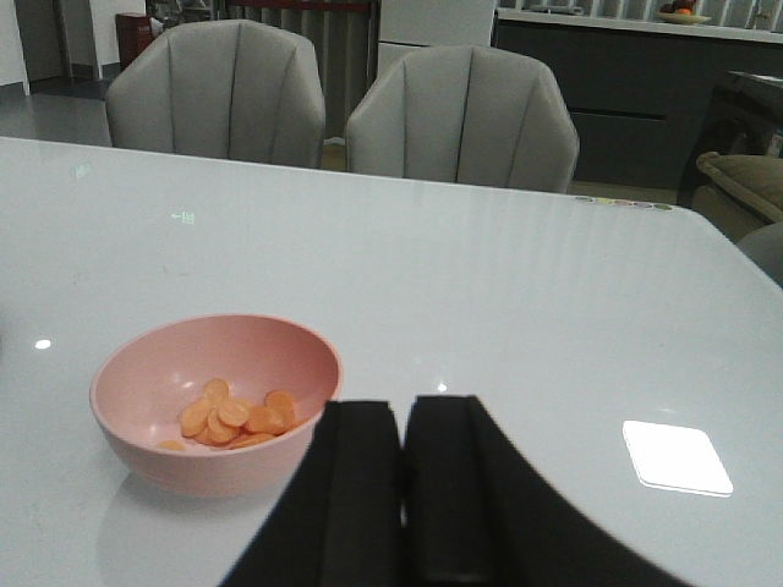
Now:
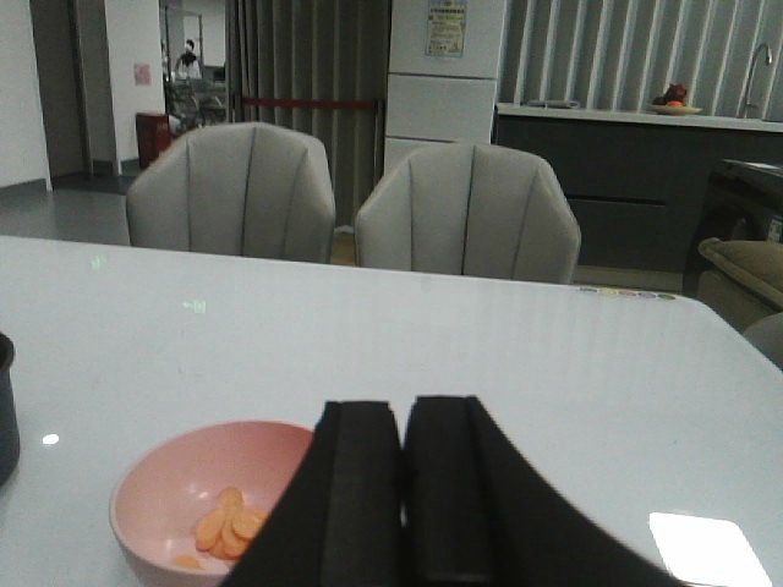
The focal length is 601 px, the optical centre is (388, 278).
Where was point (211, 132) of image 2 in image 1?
[193, 30]
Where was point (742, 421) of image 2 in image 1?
[730, 325]
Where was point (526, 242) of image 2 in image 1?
[522, 152]
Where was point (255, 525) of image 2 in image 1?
[241, 414]
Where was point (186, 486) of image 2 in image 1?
[170, 375]
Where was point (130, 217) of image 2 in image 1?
[110, 118]
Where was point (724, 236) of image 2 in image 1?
[724, 150]
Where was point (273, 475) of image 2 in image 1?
[259, 367]
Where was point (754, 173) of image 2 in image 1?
[758, 85]
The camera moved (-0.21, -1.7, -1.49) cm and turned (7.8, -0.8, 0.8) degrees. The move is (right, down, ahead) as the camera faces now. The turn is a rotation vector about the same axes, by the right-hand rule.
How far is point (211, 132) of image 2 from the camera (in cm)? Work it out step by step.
In image 1: (193, 30)
Lens distortion: small
Without the rotation = (193, 30) rotated by (-7.8, 0.8, -0.8) degrees = (208, 125)
Disparity in y = 125 − 132 = -7 px, too small to triangulate
Depth by eye ≈ 145.4 cm
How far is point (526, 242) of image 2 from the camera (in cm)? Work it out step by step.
In image 1: (522, 152)
Lens distortion: small
Without the rotation = (522, 152) rotated by (-7.8, 0.8, -0.8) degrees = (527, 233)
Disparity in y = 233 − 242 = -9 px, too small to triangulate
Depth by eye ≈ 128.3 cm
